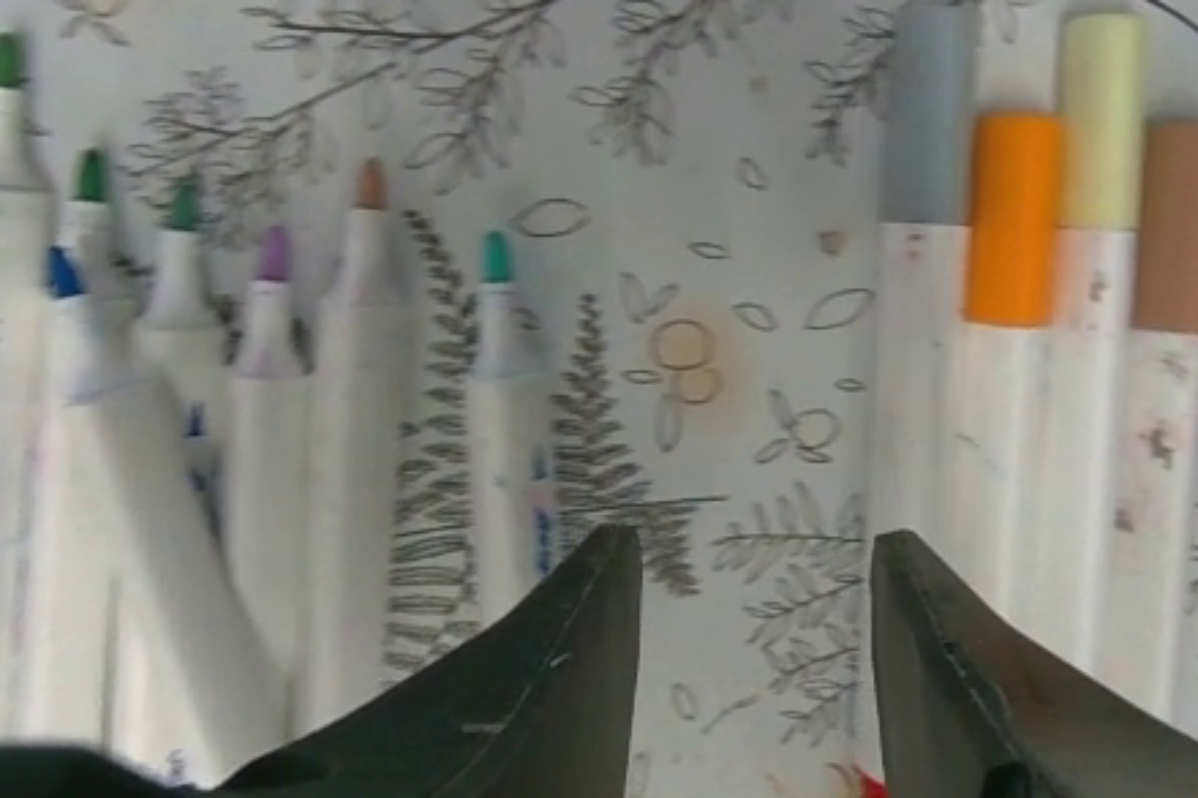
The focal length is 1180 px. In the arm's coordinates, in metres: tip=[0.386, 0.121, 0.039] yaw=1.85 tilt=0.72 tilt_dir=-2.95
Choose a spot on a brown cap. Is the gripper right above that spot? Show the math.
Brown cap: at (1180, 142)
Going straight down, the gripper lands at: (740, 497)
Gap right in the image ~ 0.065 m
Gap up in the image ~ 0.053 m
Image right, in the arm's axes = (cos(yaw), sin(yaw)) = (cos(1.85), sin(1.85)) = (-0.276, 0.961)
Image up, in the arm's axes = (-sin(yaw), cos(yaw)) = (-0.961, -0.276)
Move = gap right * image right + gap up * image up = 0.065 * (-0.276, 0.961) + 0.053 * (-0.961, -0.276) = (-0.069, 0.048) m
New position = tip + move = (0.386, 0.121) + (-0.069, 0.048) = (0.317, 0.169) m
Length of the move = sqrt((-0.069)**2 + 0.048**2) = 0.084 m
Lined up (within 0.02 m)? 0.084 >= 0.02, so no
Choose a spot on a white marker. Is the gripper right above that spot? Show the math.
White marker: at (1, 197)
Going straight down, the gripper lands at: (740, 497)
Gap right in the image ~ -0.100 m
Gap up in the image ~ 0.046 m
Image right, in the arm's axes = (cos(yaw), sin(yaw)) = (cos(1.85), sin(1.85)) = (-0.276, 0.961)
Image up, in the arm's axes = (-sin(yaw), cos(yaw)) = (-0.961, -0.276)
Move = gap right * image right + gap up * image up = -0.100 * (-0.276, 0.961) + 0.046 * (-0.961, -0.276) = (-0.017, -0.109) m
New position = tip + move = (0.386, 0.121) + (-0.017, -0.109) = (0.369, 0.012) m
Length of the move = sqrt((-0.017)**2 + (-0.109)**2) = 0.110 m
Lined up (within 0.02 m)? 0.110 >= 0.02, so no
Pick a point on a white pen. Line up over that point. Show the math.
White pen: at (507, 388)
Going straight down, the gripper lands at: (740, 497)
Gap right in the image ~ -0.033 m
Gap up in the image ~ 0.019 m
Image right, in the arm's axes = (cos(yaw), sin(yaw)) = (cos(1.85), sin(1.85)) = (-0.276, 0.961)
Image up, in the arm's axes = (-sin(yaw), cos(yaw)) = (-0.961, -0.276)
Move = gap right * image right + gap up * image up = -0.033 * (-0.276, 0.961) + 0.019 * (-0.961, -0.276) = (-0.009, -0.037) m
New position = tip + move = (0.386, 0.121) + (-0.009, -0.037) = (0.377, 0.084) m
Length of the move = sqrt((-0.009)**2 + (-0.037)**2) = 0.038 m
Lined up to begin with (within 0.02 m)? 0.038 >= 0.02, so no
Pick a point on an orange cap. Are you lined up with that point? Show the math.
Orange cap: at (1019, 140)
Going straight down, the gripper lands at: (740, 497)
Gap right in the image ~ 0.040 m
Gap up in the image ~ 0.054 m
Image right, in the arm's axes = (cos(yaw), sin(yaw)) = (cos(1.85), sin(1.85)) = (-0.276, 0.961)
Image up, in the arm's axes = (-sin(yaw), cos(yaw)) = (-0.961, -0.276)
Move = gap right * image right + gap up * image up = 0.040 * (-0.276, 0.961) + 0.054 * (-0.961, -0.276) = (-0.063, 0.024) m
New position = tip + move = (0.386, 0.121) + (-0.063, 0.024) = (0.323, 0.145) m
Length of the move = sqrt((-0.063)**2 + 0.024**2) = 0.067 m
Lined up (within 0.02 m)? 0.067 >= 0.02, so no
